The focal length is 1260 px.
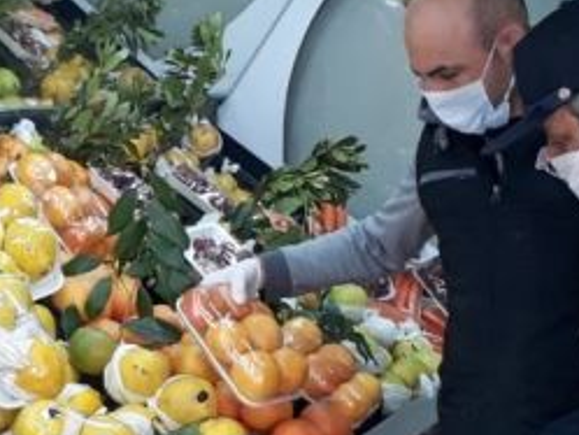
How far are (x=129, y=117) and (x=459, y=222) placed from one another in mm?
1841

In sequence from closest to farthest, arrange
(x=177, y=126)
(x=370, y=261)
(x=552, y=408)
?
(x=552, y=408) < (x=370, y=261) < (x=177, y=126)

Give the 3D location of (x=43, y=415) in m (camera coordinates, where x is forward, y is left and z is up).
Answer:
(2.59, 0.51, -0.41)

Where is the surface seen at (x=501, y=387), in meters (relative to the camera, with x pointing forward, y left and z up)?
(2.54, -0.43, -0.34)

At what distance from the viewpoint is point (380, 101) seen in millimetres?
6145

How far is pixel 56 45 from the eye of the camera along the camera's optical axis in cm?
457

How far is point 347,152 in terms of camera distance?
14.4 ft

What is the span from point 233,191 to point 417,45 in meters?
2.23

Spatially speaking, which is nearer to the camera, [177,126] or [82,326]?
[82,326]

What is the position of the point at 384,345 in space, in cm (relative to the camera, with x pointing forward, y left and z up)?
(395, -30, -40)

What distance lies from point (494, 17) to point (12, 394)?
1.27 m

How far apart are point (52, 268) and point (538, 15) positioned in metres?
3.65

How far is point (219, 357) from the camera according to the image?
299 cm

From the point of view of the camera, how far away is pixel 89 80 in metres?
4.18

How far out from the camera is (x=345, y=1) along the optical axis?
606 cm

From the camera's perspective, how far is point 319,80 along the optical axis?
20.2ft

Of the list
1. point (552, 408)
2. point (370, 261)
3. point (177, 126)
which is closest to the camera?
point (552, 408)

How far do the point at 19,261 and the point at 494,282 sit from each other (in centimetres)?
119

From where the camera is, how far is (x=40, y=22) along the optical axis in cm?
463

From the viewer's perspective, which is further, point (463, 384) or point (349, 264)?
point (349, 264)

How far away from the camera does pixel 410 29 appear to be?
2.53 m

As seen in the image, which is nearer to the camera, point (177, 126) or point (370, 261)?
point (370, 261)

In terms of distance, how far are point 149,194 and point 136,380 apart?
1203 millimetres
